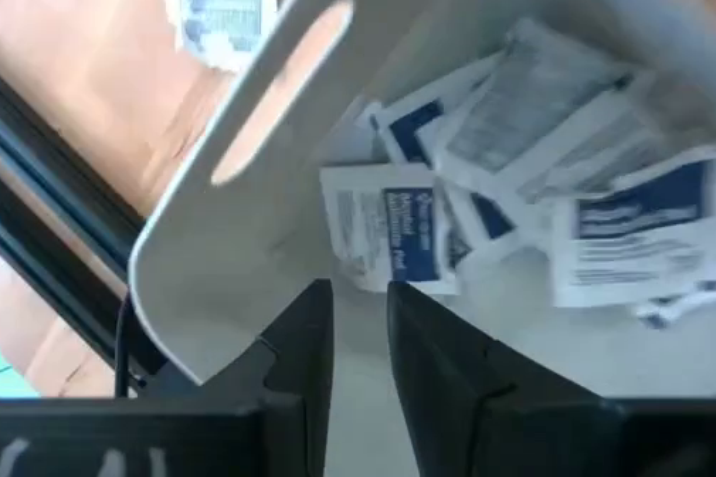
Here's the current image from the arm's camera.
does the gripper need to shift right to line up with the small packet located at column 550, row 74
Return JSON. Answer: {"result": true}
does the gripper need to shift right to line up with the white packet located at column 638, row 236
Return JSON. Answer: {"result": true}
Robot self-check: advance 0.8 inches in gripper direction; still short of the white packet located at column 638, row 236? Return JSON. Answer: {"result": true}
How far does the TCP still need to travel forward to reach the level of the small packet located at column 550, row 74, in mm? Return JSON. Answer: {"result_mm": 51}
